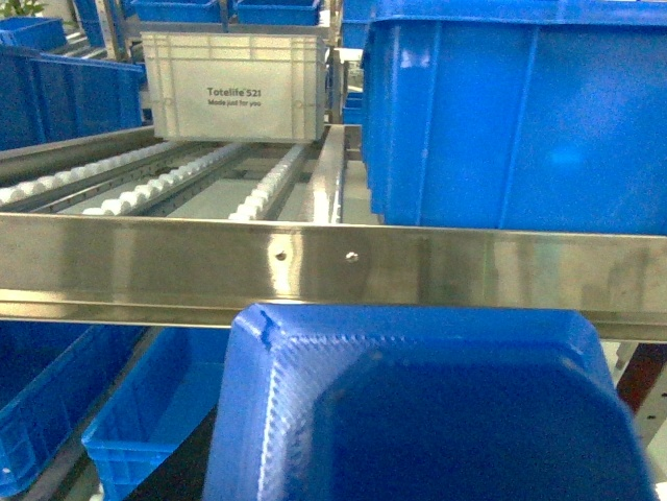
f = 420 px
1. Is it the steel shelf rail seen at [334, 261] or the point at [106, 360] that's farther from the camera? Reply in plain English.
Between the steel shelf rail seen at [334, 261] and the point at [106, 360], the greater distance from the camera belongs to the point at [106, 360].
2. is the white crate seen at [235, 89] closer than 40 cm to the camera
nope
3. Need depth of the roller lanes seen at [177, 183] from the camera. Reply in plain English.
From where the picture was taken, the roller lanes seen at [177, 183] are about 61.0 cm away.
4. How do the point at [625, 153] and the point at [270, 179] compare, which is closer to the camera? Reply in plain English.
The point at [625, 153] and the point at [270, 179] differ in depth, and the closer of them is the point at [625, 153].
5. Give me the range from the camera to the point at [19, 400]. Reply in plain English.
The distance between the camera and the point at [19, 400] comes out to 67.4 cm.
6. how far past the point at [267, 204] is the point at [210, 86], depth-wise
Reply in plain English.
The distance from the camera to the point at [210, 86] minus the distance to the point at [267, 204] comes out to 40.3 cm.
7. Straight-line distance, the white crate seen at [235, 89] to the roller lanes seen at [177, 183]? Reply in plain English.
The segment joining the white crate seen at [235, 89] and the roller lanes seen at [177, 183] has a length of 39.8 cm.
